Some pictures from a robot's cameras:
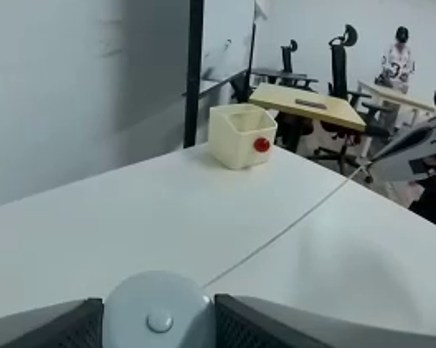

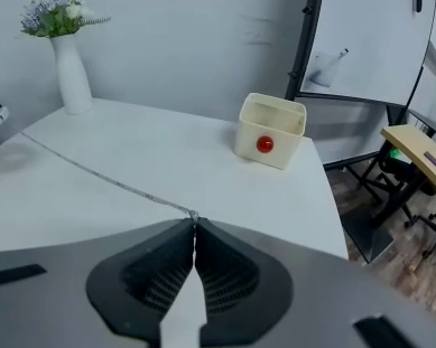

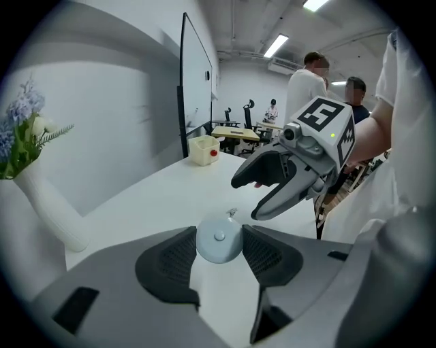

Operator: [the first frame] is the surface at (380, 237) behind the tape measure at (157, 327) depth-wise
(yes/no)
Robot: yes
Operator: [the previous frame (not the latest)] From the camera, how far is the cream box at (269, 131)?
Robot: approximately 285 millimeters
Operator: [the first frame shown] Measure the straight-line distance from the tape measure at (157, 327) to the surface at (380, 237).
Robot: approximately 433 millimeters
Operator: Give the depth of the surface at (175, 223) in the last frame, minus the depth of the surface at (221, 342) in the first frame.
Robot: 137 millimeters
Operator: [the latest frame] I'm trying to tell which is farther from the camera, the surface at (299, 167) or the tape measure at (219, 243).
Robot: the surface at (299, 167)
